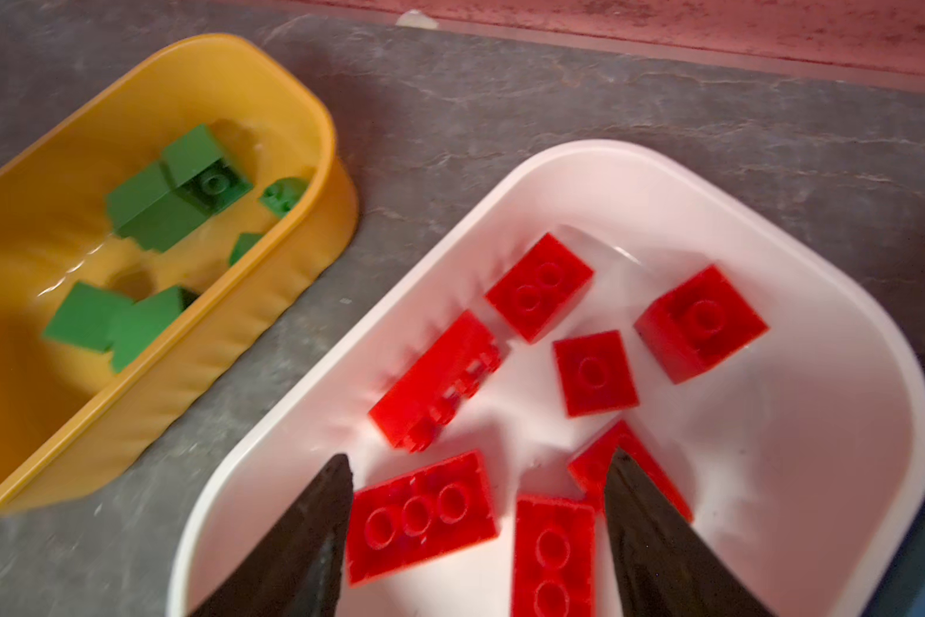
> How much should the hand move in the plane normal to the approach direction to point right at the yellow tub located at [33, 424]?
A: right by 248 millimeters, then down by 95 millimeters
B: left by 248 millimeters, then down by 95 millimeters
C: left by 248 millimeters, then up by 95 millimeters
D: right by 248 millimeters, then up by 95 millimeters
B
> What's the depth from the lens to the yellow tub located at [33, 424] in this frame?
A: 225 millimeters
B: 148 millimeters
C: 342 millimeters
A
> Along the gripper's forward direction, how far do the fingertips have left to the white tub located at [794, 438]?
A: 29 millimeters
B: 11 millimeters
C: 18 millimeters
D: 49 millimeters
D
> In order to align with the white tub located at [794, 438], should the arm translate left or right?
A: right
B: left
A
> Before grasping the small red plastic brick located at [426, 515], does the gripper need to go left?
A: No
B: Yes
B
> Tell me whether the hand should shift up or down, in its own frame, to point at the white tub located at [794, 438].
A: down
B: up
A
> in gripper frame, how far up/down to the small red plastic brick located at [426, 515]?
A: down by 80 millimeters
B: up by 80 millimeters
A
